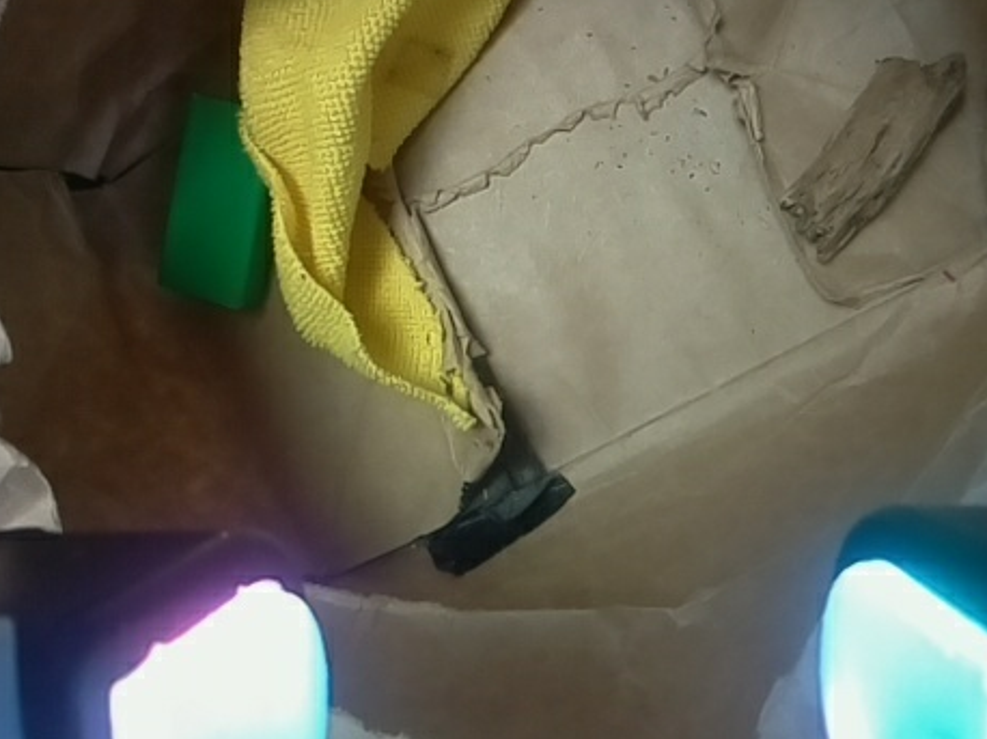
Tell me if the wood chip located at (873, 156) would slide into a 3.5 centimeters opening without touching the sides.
Yes.
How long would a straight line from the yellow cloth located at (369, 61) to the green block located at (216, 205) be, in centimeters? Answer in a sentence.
The distance separating the yellow cloth located at (369, 61) and the green block located at (216, 205) is roughly 6.9 centimeters.
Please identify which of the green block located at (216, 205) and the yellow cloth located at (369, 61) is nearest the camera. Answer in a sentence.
When the green block located at (216, 205) and the yellow cloth located at (369, 61) are compared by distance to the camera, the closer is the yellow cloth.
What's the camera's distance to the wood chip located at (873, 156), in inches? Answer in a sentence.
The camera sees the wood chip located at (873, 156) at a depth of 8.0 inches.
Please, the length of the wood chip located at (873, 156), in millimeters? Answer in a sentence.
The true length of the wood chip located at (873, 156), not its pixel size, is 65 millimeters.
